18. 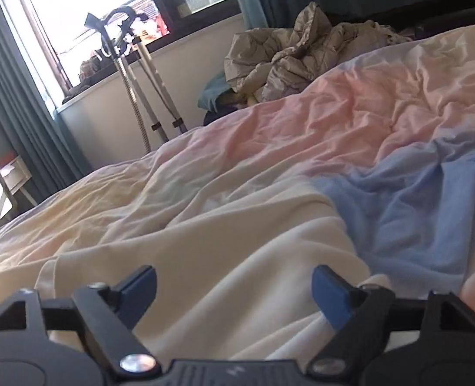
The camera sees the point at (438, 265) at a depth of 19.7 centimetres.
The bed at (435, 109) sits 40.6 centimetres from the camera.
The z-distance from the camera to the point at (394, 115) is 43.3 centimetres.
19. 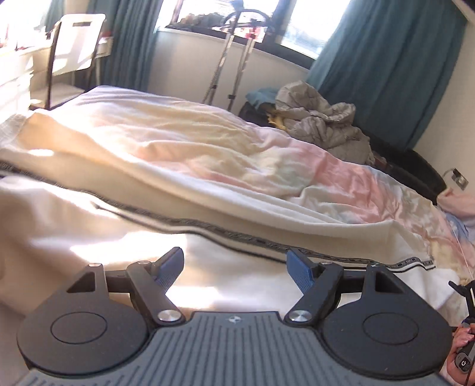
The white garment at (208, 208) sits 26.6 centimetres from the camera.
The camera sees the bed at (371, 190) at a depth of 59.8 centimetres.
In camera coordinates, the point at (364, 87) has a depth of 135.7 centimetres.
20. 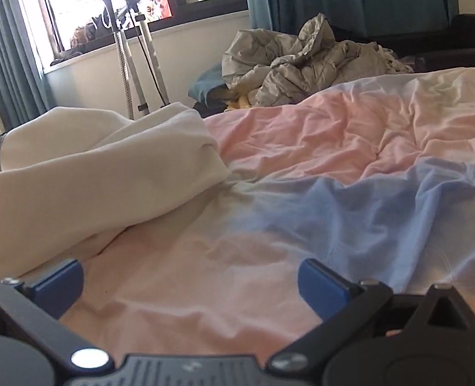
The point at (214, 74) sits 148.6 centimetres from the camera.
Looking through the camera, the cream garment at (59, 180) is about 33.2 centimetres away.
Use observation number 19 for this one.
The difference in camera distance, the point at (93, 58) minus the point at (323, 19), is -27.8 centimetres.
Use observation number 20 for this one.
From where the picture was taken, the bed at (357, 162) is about 47.1 centimetres away.
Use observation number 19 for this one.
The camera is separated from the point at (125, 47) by 127.0 centimetres.
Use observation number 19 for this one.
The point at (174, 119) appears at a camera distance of 45.8 centimetres.
